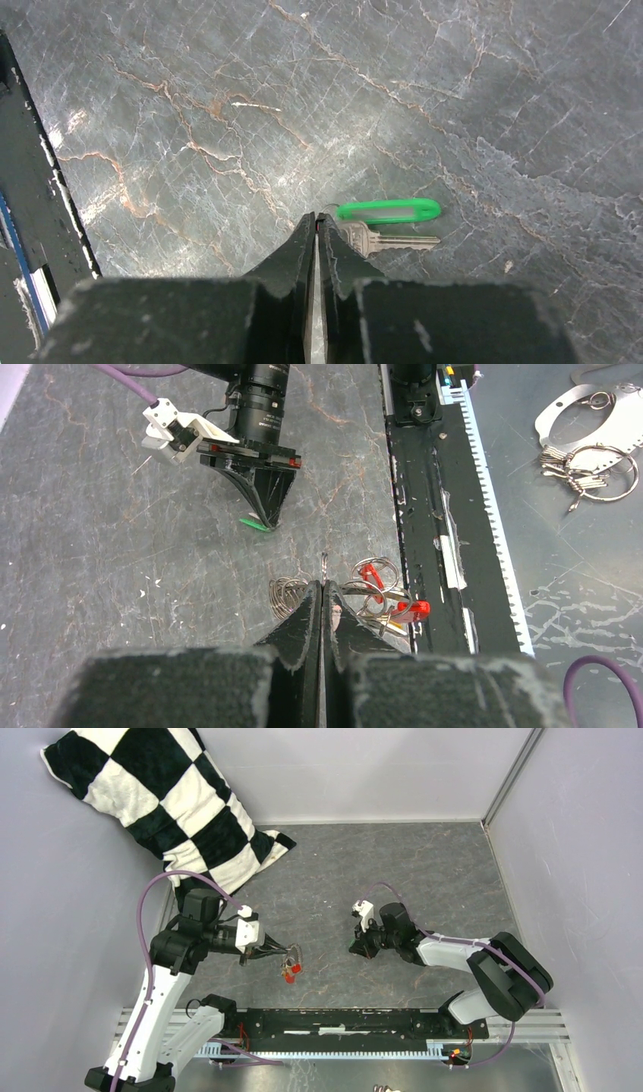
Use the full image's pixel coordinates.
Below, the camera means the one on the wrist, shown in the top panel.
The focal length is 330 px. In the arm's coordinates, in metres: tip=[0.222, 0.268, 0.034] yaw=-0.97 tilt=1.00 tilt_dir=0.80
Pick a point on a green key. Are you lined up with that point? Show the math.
Green key: at (387, 210)
Where the gripper would land if lowered vertically: (332, 218)
Error right in the picture ≈ 0.029 m
Error up in the picture ≈ 0.004 m
Picture right, in the arm's axes = (cos(yaw), sin(yaw)) = (cos(-0.97), sin(-0.97)) = (0.565, -0.825)
Picture up, in the arm's axes = (-sin(yaw), cos(yaw)) = (0.825, 0.565)
Move = error right × picture right + error up × picture up = 0.029 × (0.565, -0.825) + 0.004 × (0.825, 0.565) = (0.020, -0.022) m
Target = tip + move = (0.222, 0.268) + (0.020, -0.022) = (0.242, 0.246) m
Length of the move = √(0.020² + (-0.022)²) = 0.030 m
Lined up (within 0.02 m)? 0.030 ≥ 0.02, so no
